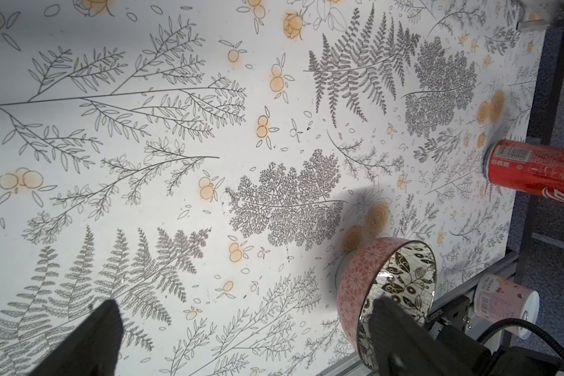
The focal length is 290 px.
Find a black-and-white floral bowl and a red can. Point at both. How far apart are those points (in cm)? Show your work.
Black-and-white floral bowl: at (364, 274), depth ≈ 25.4 cm
Red can: at (549, 175), depth ≈ 37.6 cm
Gap across the image ≈ 29.6 cm
Depth gap = 37.6 - 25.4 = 12.2 cm
Distance = sqrt(gap across the image^2 + depth gap^2) = sqrt(29.6^2 + 12.2^2) = 32.0 cm
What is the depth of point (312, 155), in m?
0.264
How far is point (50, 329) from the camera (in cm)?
17.8
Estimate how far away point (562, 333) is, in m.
0.545
